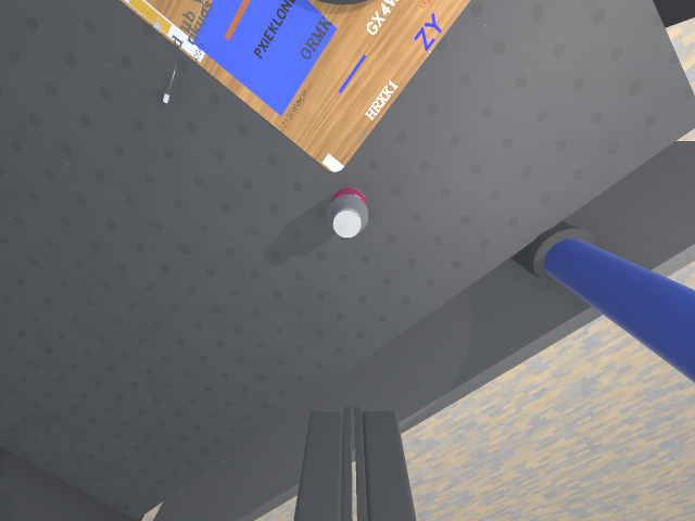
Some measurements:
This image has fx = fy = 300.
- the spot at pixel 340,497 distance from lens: 6.7cm.
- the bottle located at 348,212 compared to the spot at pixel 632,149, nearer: The bottle located at 348,212.
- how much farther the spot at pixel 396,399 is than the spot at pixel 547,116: 8.5cm.
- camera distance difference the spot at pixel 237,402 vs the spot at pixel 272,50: 21.2cm.
